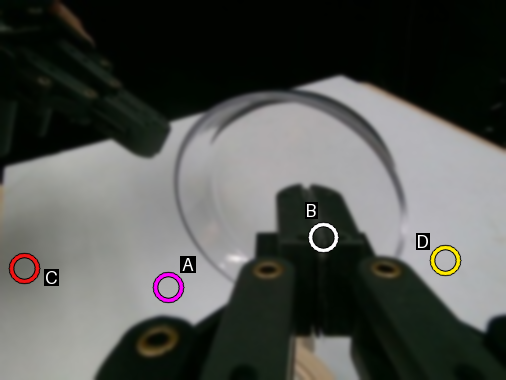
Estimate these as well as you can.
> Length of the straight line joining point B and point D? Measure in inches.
9.0 inches
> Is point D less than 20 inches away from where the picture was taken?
Yes
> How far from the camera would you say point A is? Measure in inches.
10.7 inches
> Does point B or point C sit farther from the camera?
Point C
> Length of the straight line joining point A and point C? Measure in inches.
5.1 inches
